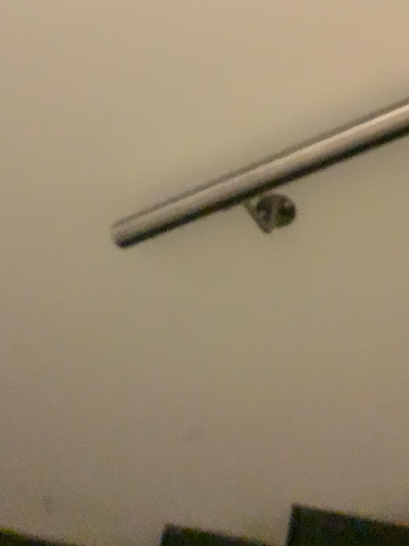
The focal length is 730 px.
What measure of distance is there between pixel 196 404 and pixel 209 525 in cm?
39

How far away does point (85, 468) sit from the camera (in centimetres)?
158

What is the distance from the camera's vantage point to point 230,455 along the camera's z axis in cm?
145

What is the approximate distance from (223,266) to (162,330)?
19 centimetres

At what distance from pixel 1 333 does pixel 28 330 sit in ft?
0.20

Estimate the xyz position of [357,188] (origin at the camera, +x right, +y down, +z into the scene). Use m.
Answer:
(0.21, -0.12, 1.01)

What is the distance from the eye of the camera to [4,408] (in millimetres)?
1505

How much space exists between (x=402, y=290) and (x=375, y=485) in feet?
1.59

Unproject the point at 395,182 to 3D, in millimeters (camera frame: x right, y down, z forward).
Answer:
(261, -124, 993)

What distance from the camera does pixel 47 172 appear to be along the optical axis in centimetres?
111

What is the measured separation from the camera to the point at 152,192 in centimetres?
109

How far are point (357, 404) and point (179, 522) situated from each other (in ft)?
1.88

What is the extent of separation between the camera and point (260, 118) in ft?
3.21

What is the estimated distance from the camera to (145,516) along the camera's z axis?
1652 mm

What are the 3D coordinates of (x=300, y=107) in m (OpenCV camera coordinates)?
(0.13, -0.22, 0.96)

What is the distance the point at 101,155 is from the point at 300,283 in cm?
36

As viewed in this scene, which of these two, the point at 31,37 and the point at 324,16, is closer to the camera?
the point at 324,16

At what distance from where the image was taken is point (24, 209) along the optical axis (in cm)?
116

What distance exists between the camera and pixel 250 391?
1319 mm
